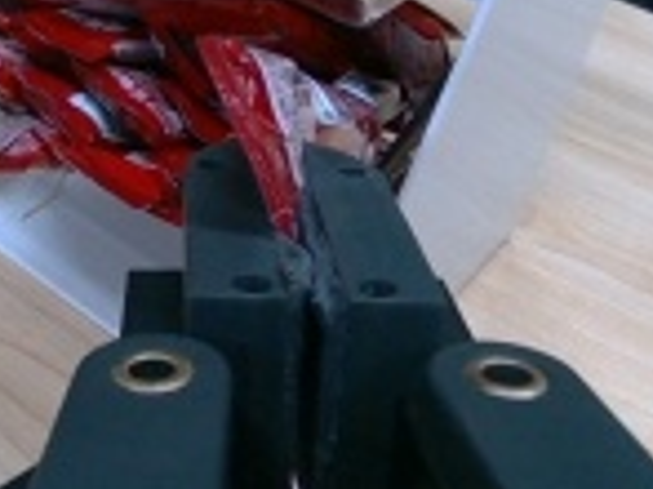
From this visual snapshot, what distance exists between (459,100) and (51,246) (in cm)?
14.7

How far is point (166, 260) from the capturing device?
0.978 ft

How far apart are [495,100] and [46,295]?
0.462 ft

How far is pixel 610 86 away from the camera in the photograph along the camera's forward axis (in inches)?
16.36

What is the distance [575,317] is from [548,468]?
25.6 centimetres

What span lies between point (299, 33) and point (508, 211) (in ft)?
0.48

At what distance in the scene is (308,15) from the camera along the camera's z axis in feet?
0.62

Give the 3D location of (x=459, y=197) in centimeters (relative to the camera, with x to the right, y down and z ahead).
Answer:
(3.3, -1.2, 25.0)

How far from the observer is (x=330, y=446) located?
83 millimetres

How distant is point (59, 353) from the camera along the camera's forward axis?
0.877 ft

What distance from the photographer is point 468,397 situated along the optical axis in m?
0.07

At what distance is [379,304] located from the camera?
80 mm

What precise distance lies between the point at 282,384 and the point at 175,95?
129mm

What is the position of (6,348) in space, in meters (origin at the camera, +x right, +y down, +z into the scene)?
(-0.091, 0.030, 0.266)

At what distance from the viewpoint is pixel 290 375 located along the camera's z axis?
85 mm

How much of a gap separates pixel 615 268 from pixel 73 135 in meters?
0.20

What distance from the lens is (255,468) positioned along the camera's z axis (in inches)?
3.31

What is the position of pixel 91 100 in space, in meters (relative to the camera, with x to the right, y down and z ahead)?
(-0.050, -0.031, 0.199)
